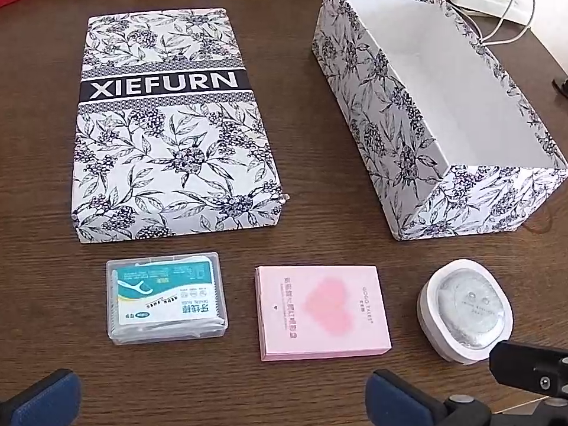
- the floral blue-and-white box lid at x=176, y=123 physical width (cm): 15
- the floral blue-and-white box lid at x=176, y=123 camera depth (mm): 343
